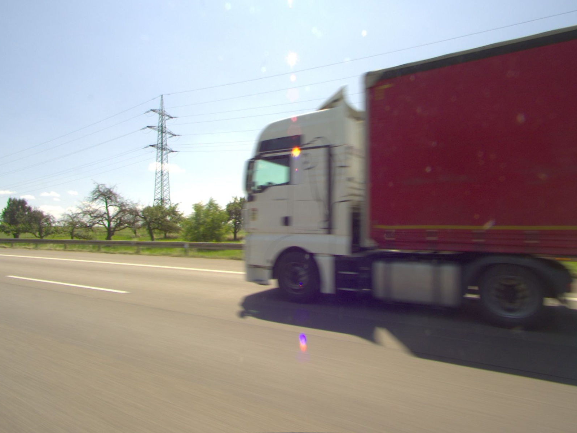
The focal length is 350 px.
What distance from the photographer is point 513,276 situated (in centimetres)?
558

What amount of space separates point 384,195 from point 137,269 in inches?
364

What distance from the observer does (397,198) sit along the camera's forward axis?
5801mm

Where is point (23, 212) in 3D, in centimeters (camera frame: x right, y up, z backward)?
(-4837, 65, -6575)

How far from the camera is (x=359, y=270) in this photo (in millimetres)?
6223

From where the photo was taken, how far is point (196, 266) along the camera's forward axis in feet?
43.5

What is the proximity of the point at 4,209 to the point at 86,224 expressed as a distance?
31490mm

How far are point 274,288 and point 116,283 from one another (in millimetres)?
4220

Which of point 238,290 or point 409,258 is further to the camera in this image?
point 238,290

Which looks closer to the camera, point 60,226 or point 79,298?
point 79,298

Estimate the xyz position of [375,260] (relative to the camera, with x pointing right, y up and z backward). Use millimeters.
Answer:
(1513, -738, -6106)

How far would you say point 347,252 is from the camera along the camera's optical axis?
20.8 ft

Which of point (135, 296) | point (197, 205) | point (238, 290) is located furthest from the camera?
point (197, 205)

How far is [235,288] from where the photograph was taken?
28.0 ft

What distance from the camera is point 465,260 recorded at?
582 cm

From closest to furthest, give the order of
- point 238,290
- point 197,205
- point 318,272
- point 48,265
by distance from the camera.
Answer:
point 318,272 < point 238,290 < point 48,265 < point 197,205

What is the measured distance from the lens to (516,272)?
555cm

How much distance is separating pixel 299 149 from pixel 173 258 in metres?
11.7

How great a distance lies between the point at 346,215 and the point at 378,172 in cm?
92

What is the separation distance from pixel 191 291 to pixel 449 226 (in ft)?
18.6

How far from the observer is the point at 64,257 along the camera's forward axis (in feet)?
57.9

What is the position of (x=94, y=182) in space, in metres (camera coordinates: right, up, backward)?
(-27.26, 4.56, -50.52)

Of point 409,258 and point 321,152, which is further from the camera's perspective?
point 321,152
